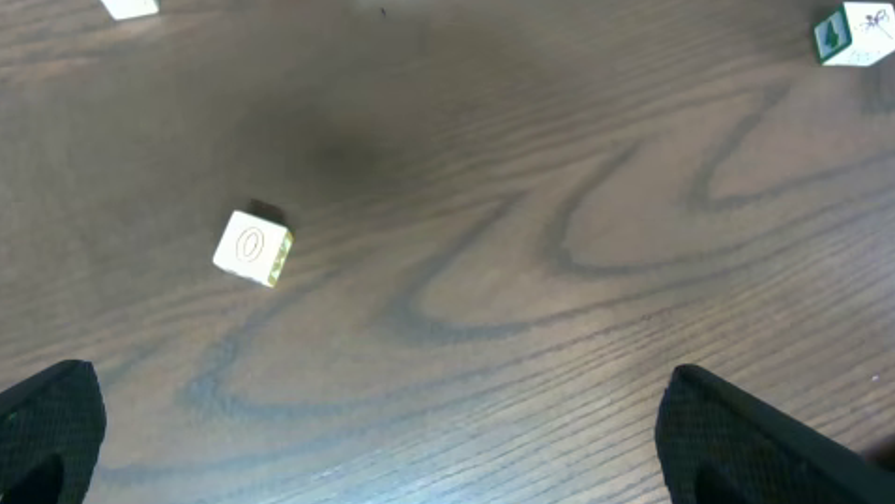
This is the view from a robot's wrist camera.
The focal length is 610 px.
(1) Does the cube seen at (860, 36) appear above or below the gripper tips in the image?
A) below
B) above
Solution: B
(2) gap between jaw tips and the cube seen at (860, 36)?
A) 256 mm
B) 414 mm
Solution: B
